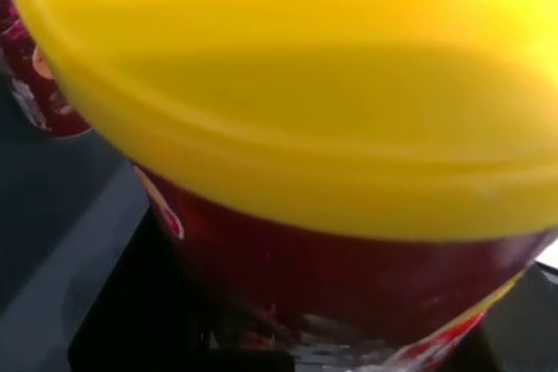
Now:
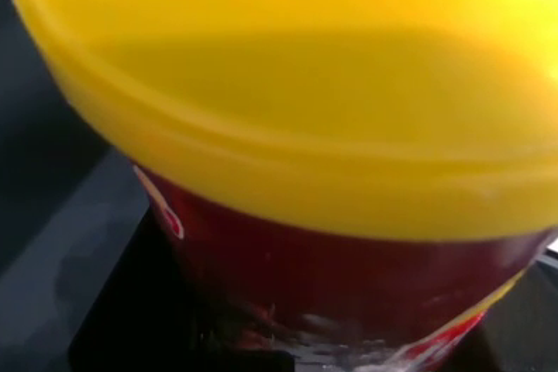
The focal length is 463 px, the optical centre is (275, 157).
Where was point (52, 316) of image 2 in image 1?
[60, 344]
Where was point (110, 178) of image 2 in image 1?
[111, 207]
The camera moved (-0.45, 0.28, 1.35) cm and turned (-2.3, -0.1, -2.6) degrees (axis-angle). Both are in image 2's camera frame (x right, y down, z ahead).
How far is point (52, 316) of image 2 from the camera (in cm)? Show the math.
In image 1: (60, 344)
Lens distortion: small
Without the rotation = (60, 344) rotated by (2.3, 0.1, 2.6) degrees = (56, 313)
Shift in x = 56 - 52 = 4 px, too small to triangulate
Estimated depth ≈ 26.0 cm
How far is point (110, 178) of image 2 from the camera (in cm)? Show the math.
In image 1: (111, 207)
Lens distortion: small
Without the rotation = (111, 207) rotated by (2.3, 0.1, 2.6) degrees = (111, 181)
Shift in y = 181 - 178 = 3 px, too small to triangulate
Estimated depth ≈ 31.6 cm
